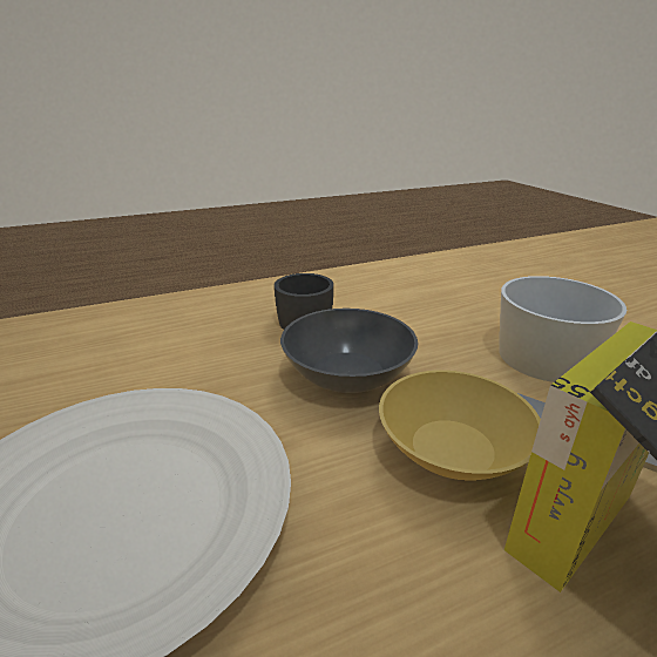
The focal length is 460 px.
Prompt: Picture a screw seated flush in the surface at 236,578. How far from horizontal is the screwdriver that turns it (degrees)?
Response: 68

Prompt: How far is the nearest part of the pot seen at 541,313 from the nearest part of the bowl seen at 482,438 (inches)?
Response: 3

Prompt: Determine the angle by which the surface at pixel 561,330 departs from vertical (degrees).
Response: 7

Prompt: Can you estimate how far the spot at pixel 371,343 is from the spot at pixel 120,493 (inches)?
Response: 10

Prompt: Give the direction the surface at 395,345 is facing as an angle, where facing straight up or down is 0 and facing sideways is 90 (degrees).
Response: 55

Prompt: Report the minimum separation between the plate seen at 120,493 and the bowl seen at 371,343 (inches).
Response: 2

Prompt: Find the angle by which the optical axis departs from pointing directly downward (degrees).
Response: 62

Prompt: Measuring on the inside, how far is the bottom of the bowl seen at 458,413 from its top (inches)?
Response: 1

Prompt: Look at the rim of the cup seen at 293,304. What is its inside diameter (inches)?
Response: 2

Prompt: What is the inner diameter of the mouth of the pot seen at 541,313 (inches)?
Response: 4

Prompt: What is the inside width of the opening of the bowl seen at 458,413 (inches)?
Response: 4

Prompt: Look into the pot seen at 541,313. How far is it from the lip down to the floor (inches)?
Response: 2

